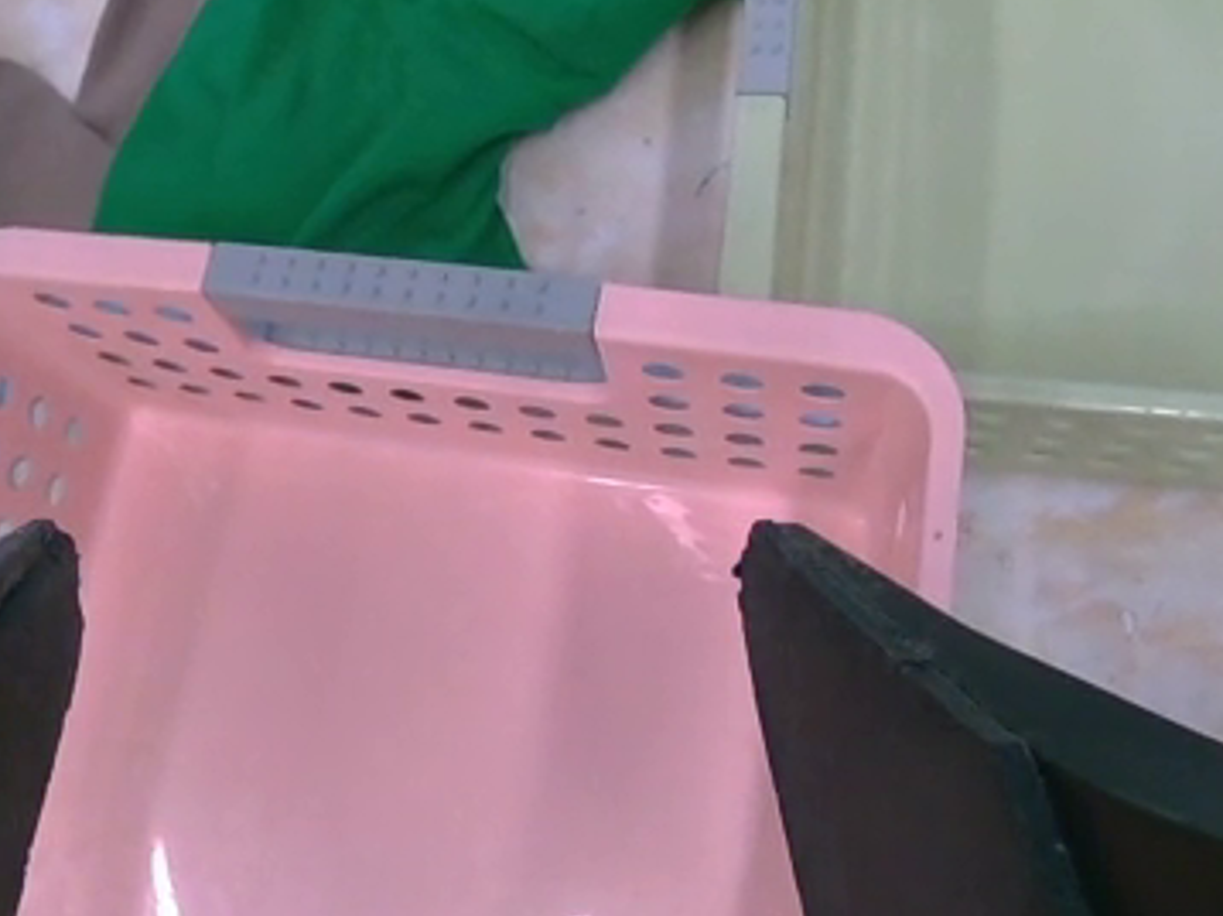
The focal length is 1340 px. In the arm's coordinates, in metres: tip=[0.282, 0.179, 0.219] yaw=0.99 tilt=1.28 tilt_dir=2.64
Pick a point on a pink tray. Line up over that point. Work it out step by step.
Pink tray: at (408, 883)
Spot straight below the gripper: (611, 743)
Error right in the image ≈ -0.048 m
Error up in the image ≈ -0.030 m
Image right, in the arm's axes = (cos(yaw), sin(yaw)) = (cos(0.99), sin(0.99)) = (0.549, 0.836)
Image up, in the arm's axes = (-sin(yaw), cos(yaw)) = (-0.836, 0.549)
Move = error right · image right + error up · image up = -0.048 · (0.549, 0.836) + (-0.030) · (-0.836, 0.549) = (-0.001, -0.057) m
Goal = tip + move = (0.282, 0.179) + (-0.001, -0.057) = (0.281, 0.122) m
Distance to move = √((-0.001)² + (-0.057)²) = 0.057 m
Already lined up (within 0.02 m)? 0.057 ≥ 0.02, so no
